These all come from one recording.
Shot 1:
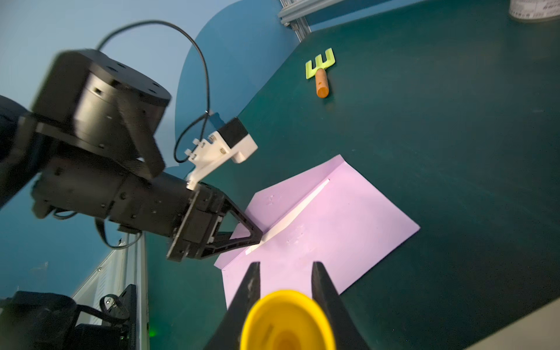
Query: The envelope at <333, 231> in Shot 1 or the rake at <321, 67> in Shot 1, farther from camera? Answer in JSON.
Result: {"answer": "rake"}
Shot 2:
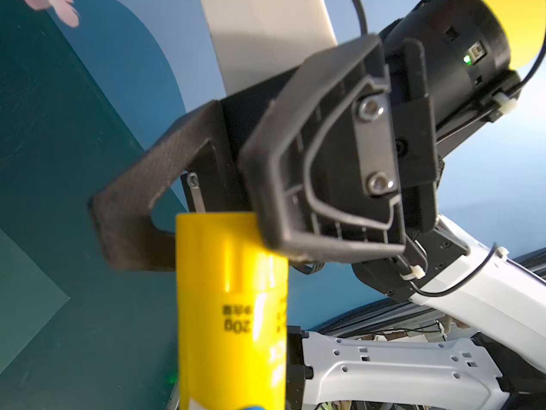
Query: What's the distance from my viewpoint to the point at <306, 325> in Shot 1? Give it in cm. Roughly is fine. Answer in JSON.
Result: {"answer_cm": 7}
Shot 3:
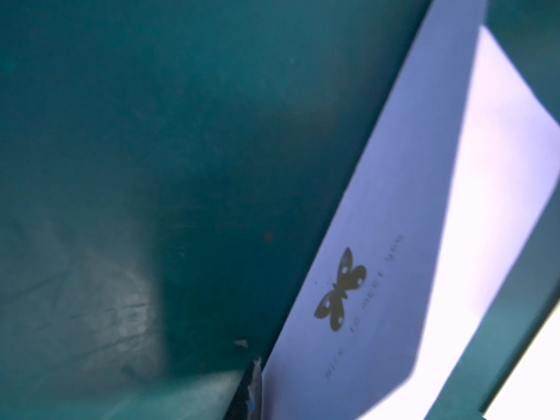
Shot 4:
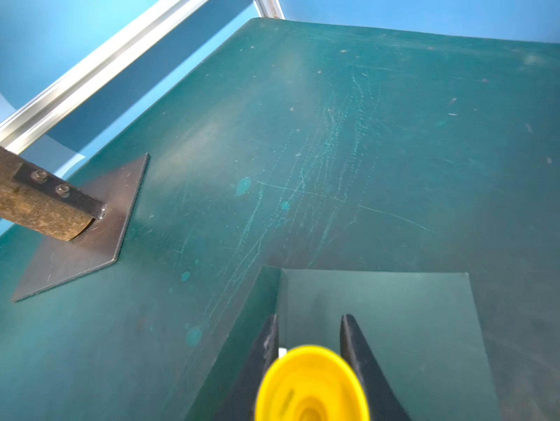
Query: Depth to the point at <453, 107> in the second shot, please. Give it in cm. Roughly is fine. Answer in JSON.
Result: {"answer_cm": 18}
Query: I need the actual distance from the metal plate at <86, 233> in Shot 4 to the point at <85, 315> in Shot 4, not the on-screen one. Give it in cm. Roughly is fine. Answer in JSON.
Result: {"answer_cm": 11}
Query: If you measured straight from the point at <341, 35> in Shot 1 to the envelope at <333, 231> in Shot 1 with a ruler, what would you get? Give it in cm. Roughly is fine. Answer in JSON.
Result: {"answer_cm": 48}
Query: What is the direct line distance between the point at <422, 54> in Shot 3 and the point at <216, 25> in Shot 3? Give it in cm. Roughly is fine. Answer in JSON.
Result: {"answer_cm": 7}
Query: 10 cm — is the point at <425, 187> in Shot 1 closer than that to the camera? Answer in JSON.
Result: {"answer": false}
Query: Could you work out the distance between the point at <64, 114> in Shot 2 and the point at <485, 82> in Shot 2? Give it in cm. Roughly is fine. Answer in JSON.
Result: {"answer_cm": 42}
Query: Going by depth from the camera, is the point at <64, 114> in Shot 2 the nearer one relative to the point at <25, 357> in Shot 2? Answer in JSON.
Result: {"answer": false}
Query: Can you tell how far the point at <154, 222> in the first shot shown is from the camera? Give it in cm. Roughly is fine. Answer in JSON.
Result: {"answer_cm": 18}
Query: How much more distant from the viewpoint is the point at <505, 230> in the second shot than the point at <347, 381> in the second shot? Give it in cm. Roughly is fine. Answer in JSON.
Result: {"answer_cm": 28}
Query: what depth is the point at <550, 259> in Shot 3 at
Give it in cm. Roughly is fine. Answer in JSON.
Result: {"answer_cm": 14}
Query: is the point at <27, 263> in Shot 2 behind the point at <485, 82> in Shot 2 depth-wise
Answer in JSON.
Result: {"answer": true}
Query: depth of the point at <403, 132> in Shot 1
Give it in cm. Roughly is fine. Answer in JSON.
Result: {"answer_cm": 24}
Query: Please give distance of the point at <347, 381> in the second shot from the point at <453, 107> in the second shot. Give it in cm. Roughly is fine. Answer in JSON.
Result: {"answer_cm": 27}
